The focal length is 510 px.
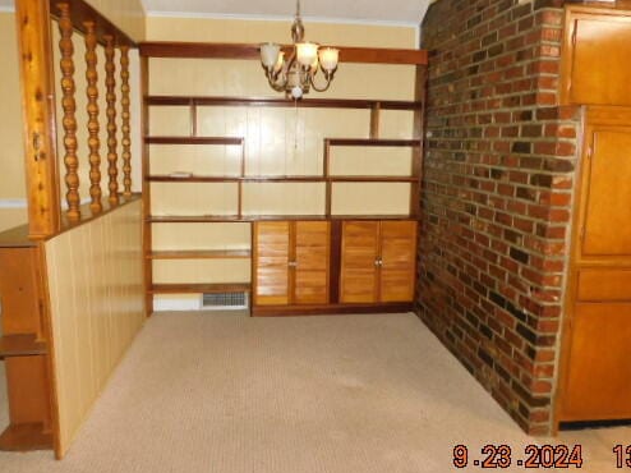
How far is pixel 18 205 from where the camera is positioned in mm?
4330

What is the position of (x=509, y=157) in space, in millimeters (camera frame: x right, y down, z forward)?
(1080, -439, 2802)

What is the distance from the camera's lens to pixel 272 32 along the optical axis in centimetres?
432

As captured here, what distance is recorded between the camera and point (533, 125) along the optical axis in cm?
254

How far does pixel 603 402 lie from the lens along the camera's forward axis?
265 centimetres

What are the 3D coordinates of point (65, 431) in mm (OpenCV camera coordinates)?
(-1192, 928, 2501)

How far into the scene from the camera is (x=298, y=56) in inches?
101

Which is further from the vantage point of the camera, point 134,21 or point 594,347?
point 134,21

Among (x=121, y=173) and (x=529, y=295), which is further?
(x=121, y=173)

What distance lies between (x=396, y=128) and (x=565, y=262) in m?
2.46

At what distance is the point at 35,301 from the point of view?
2567mm

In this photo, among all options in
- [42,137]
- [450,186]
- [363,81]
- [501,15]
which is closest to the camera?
[42,137]

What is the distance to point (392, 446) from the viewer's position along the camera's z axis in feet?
8.38

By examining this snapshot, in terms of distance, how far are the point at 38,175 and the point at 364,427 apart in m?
2.01

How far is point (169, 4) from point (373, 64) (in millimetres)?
1791

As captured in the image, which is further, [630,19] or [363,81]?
[363,81]

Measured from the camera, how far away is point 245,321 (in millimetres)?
4254

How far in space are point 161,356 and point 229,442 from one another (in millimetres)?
1209

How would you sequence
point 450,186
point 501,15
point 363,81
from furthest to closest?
point 363,81 → point 450,186 → point 501,15

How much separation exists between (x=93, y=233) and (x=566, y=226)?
2.52 meters

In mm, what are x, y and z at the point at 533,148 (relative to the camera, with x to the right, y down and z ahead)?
(1107, -445, 2547)

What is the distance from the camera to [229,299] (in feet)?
14.9

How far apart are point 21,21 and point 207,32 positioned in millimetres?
2311
